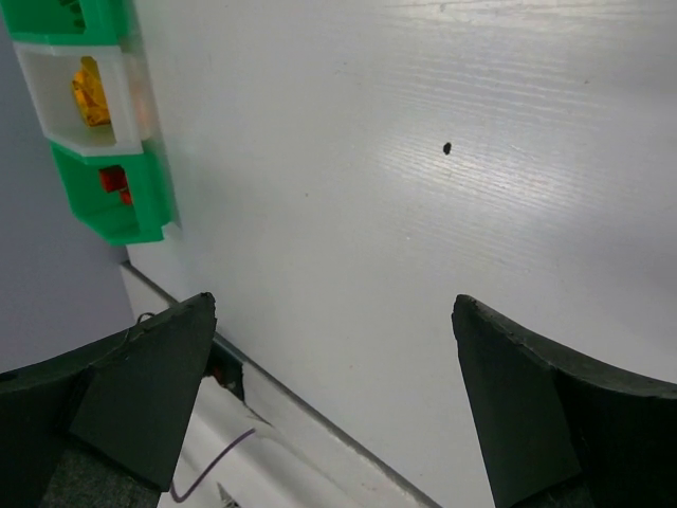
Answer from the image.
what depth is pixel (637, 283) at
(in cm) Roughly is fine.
22 centimeters.
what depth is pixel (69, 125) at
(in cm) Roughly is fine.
58 centimeters.
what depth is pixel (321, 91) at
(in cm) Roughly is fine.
31 centimeters.
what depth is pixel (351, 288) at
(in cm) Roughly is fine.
37 centimeters.
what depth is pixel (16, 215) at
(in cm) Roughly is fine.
66 centimeters.
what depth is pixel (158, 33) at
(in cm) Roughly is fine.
43 centimeters.
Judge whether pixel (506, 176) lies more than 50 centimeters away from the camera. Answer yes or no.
No.
